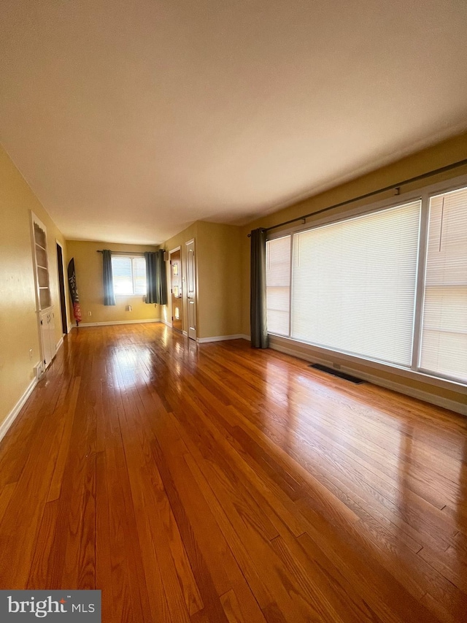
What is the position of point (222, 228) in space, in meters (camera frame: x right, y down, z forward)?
(-0.23, -1.78, 5.19)

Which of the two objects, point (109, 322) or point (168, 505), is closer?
point (168, 505)

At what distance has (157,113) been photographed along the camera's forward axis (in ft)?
5.98

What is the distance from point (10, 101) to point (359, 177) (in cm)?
333

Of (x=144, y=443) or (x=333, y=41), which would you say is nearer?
(x=333, y=41)

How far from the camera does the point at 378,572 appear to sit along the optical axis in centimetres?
97

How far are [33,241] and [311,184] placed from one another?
12.0 feet

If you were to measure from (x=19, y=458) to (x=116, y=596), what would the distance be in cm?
129

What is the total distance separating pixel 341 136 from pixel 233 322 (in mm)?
3928

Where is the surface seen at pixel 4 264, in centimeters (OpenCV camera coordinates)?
(-204, -42, 214)

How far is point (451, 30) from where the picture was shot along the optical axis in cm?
126

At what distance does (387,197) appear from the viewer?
2.66 meters

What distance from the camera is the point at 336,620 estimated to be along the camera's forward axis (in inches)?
32.6

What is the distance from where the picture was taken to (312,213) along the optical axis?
140 inches

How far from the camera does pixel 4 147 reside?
223cm

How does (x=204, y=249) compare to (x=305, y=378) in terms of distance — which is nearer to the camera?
(x=305, y=378)

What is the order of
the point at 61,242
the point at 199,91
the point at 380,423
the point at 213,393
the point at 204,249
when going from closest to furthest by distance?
the point at 199,91, the point at 380,423, the point at 213,393, the point at 204,249, the point at 61,242

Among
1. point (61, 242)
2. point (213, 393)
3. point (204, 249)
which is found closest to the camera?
point (213, 393)

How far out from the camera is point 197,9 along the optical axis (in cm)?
115

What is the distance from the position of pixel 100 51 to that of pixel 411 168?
2791 mm

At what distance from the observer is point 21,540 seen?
1.09m

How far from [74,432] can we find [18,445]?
1.13 feet

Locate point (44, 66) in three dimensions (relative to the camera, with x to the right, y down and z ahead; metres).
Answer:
(-1.13, -1.45, 1.43)
